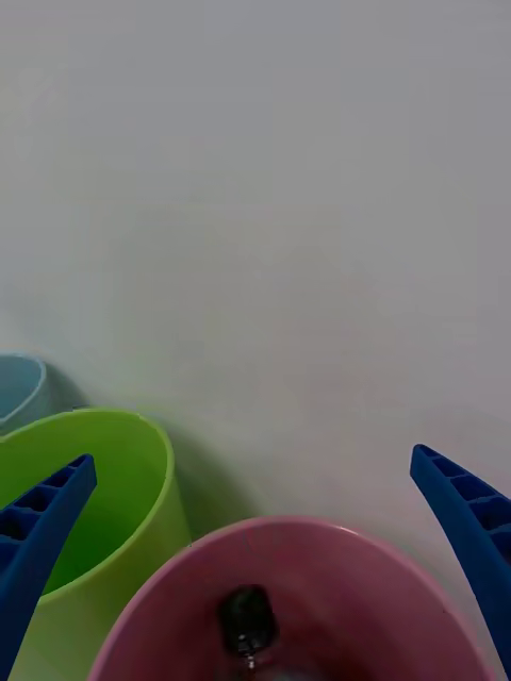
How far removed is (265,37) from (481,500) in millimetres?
189

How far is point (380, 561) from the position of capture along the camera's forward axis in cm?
21.0

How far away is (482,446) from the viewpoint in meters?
0.20

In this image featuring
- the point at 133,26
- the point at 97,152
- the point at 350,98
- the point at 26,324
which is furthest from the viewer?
the point at 26,324

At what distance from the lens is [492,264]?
0.17m

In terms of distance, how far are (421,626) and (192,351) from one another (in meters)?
0.20

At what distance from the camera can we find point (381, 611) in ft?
0.72

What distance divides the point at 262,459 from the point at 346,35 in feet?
0.84

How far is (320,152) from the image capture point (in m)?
0.18

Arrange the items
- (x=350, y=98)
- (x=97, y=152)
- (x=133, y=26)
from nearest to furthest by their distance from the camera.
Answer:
(x=350, y=98) < (x=133, y=26) < (x=97, y=152)

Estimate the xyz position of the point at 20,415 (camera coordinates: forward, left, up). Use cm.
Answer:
(36.2, 20.1, -6.3)

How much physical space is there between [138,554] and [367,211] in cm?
22.1

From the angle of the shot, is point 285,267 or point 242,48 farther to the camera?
point 285,267

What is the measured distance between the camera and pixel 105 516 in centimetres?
37.7

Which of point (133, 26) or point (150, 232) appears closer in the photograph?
point (133, 26)

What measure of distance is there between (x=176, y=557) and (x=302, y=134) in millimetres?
217

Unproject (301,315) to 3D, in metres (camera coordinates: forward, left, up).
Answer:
(0.229, -0.028, 0.015)

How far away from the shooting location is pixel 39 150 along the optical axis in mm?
285

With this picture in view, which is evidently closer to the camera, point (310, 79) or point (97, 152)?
point (310, 79)

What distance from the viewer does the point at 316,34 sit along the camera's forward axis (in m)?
0.16

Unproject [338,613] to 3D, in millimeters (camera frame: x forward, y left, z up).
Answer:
(247, -52, -161)

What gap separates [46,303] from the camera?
1.252 ft

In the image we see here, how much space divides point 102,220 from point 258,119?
141 mm
